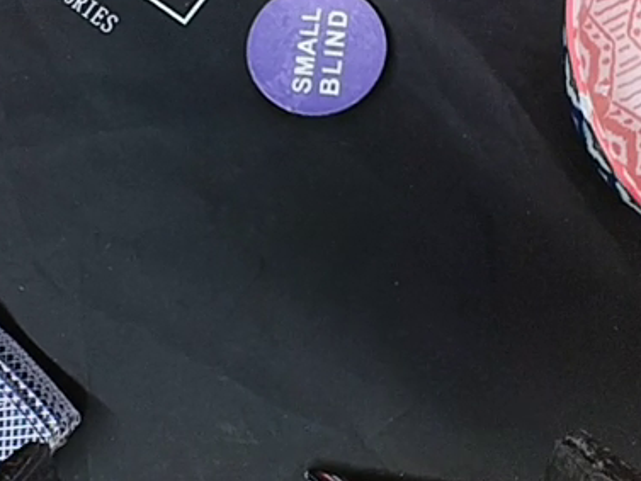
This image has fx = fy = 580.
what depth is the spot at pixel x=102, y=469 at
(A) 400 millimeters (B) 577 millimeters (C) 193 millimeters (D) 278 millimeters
(C) 193 millimeters
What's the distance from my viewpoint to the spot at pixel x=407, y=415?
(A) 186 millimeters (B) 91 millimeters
(A) 186 millimeters
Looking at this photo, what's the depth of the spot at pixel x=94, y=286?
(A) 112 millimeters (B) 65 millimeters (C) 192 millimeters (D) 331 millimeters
(C) 192 millimeters
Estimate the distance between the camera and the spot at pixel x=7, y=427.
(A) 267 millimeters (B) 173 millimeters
(B) 173 millimeters
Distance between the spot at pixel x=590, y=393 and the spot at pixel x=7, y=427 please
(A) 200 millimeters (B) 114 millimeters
(A) 200 millimeters
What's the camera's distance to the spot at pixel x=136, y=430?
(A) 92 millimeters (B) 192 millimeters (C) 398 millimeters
(B) 192 millimeters
